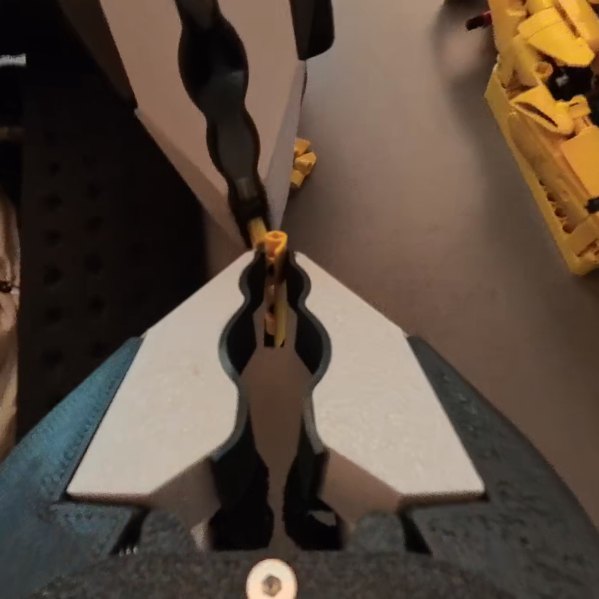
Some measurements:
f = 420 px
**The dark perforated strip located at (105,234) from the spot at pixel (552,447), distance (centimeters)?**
22.3 cm

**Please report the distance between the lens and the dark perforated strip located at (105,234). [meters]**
0.209 m

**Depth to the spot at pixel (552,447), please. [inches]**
6.7 in

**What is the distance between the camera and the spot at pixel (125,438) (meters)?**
0.070 m

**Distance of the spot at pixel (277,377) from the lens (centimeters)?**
19.4 cm

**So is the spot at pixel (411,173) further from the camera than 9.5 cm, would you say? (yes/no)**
Yes

